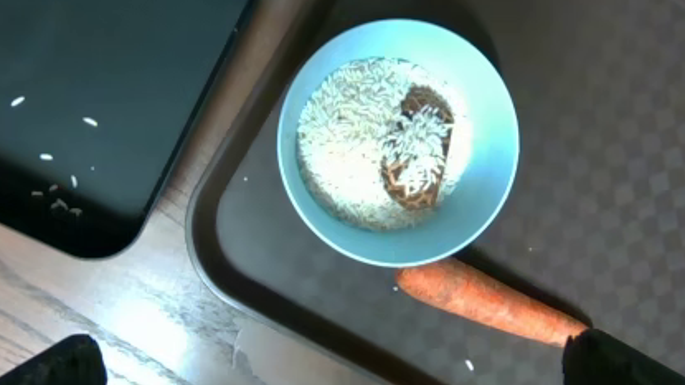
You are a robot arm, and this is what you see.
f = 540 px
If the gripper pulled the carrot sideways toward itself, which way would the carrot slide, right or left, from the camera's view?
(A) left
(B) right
(A) left
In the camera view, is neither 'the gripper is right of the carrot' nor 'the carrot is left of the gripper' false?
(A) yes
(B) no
(B) no
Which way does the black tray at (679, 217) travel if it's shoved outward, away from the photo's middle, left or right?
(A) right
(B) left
(A) right
